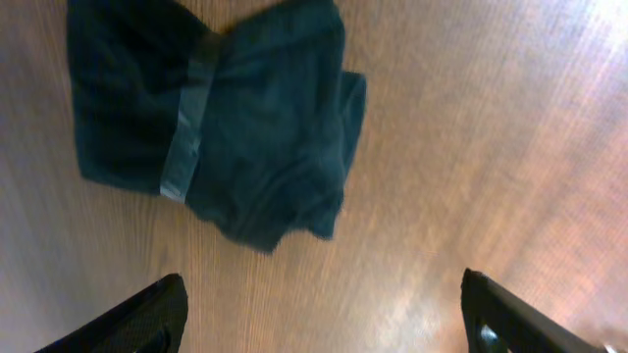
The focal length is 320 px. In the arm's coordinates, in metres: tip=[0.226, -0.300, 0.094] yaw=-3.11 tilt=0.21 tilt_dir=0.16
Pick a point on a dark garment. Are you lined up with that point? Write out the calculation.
Dark garment: at (282, 109)
Where the gripper would land: (347, 162)
Gap right in the picture ~ -0.034 m
Gap up in the picture ~ 0.031 m
Picture right, in the arm's axes = (cos(yaw), sin(yaw)) = (cos(-3.11), sin(-3.11)) = (-1.000, -0.032)
Picture up, in the arm's axes = (-sin(yaw), cos(yaw)) = (0.032, -1.000)
Move = gap right * picture right + gap up * picture up = -0.034 * (-1.000, -0.032) + 0.031 * (0.032, -1.000) = (0.035, -0.030) m
Goal = tip + move = (0.226, -0.300) + (0.035, -0.030) = (0.261, -0.330) m
Distance to move = sqrt(0.035**2 + (-0.030)**2) = 0.046 m
Lined up (within 0.02 m)? 0.046 >= 0.02, so no
